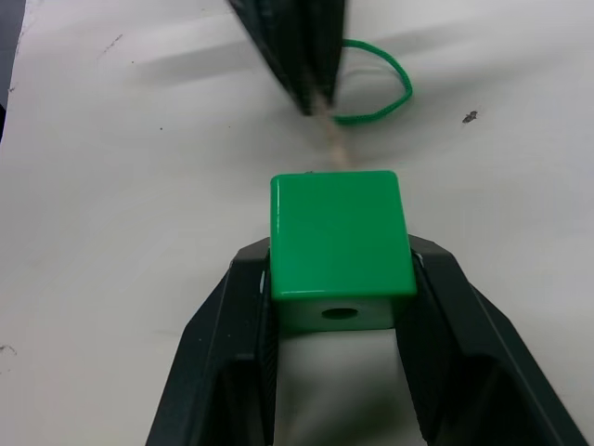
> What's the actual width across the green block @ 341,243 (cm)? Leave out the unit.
2.6
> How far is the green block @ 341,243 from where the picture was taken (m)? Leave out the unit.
0.068
